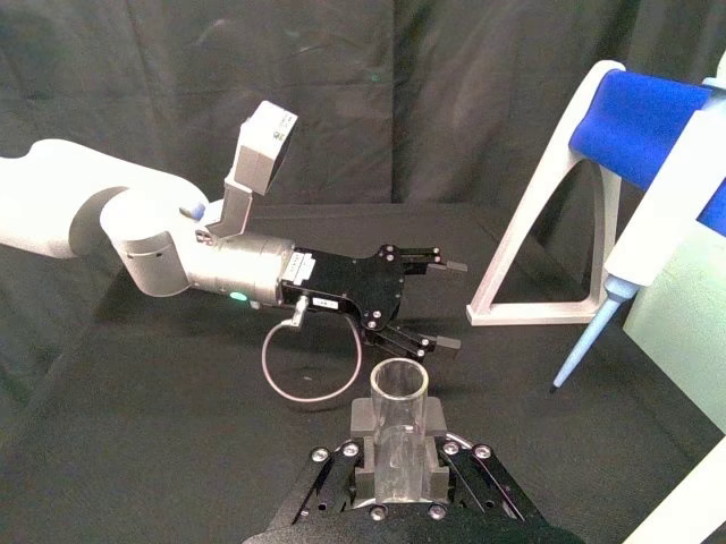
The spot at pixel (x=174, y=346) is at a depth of 46 cm.
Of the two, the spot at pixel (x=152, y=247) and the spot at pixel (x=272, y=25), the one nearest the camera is the spot at pixel (x=152, y=247).
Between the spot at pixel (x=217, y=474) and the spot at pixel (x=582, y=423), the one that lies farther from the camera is the spot at pixel (x=582, y=423).
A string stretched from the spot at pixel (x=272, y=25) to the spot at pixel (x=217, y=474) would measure 60 cm.
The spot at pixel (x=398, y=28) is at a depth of 66 cm.
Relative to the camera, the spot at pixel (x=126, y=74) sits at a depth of 67 cm.
